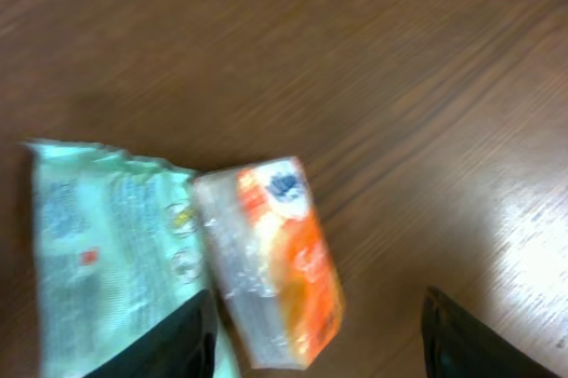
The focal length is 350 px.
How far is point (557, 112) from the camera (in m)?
0.202
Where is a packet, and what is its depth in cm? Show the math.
Pixel: (278, 282)
Opposite edges: (219, 283), (326, 248)
Size in the image = sqrt((326 - 219)^2 + (283 - 248)^2) = 113 px
Physical size ≈ 4.3 cm
Depth = focal length * physical size / size in the image = 350 * 4.3 / 113 = 13.3 cm
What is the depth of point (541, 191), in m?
0.197
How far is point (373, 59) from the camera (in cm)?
18.6
